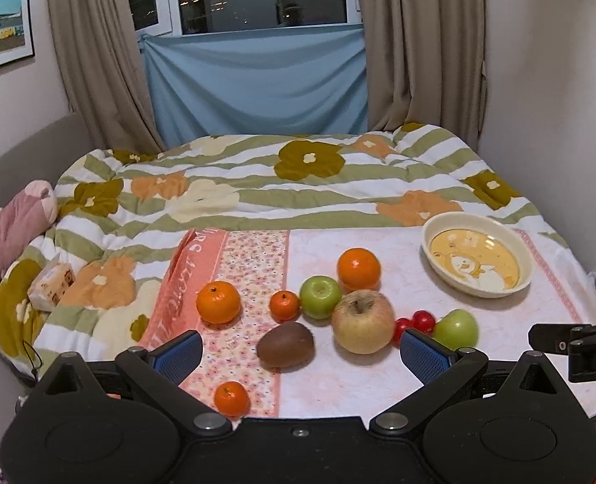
Tell me the distance between the green-striped flowered quilt at pixel x=289, y=182 and the empty cream bowl at pixel x=434, y=228. A rough figure will do.
Answer: The estimated distance from the empty cream bowl at pixel x=434, y=228 to the green-striped flowered quilt at pixel x=289, y=182 is 25 in.
For the empty cream bowl at pixel x=434, y=228 and the kiwi at pixel x=286, y=344, whose distance to the camera is larger?
Answer: Between the empty cream bowl at pixel x=434, y=228 and the kiwi at pixel x=286, y=344, the more distant from the lens is the empty cream bowl.
What's the length of the vector from the big yellow-red apple at pixel x=363, y=321 to the kiwi at pixel x=286, y=344? A rough figure will do.
Answer: The direct distance between the big yellow-red apple at pixel x=363, y=321 and the kiwi at pixel x=286, y=344 works out to 3 in.
distance the pink floral cloth at pixel x=347, y=380 and the tissue pack at pixel x=52, y=281
A rough figure will do.
Answer: The vector from the pink floral cloth at pixel x=347, y=380 to the tissue pack at pixel x=52, y=281 has a length of 31 in.
Please report the distance between the lens and the big yellow-red apple at pixel x=363, y=321. A rough figure will do.
Answer: From the viewpoint of this photo, the big yellow-red apple at pixel x=363, y=321 is 12 in away.
How far away does the tissue pack at pixel x=52, y=281 sit from the point where this was shot? A rough figure will do.
Answer: The estimated depth of the tissue pack at pixel x=52, y=281 from the camera is 25 in.
What is the distance between the camera and the pink floral cloth at pixel x=347, y=380? A rough figure will do.
Answer: The estimated depth of the pink floral cloth at pixel x=347, y=380 from the camera is 12 in.
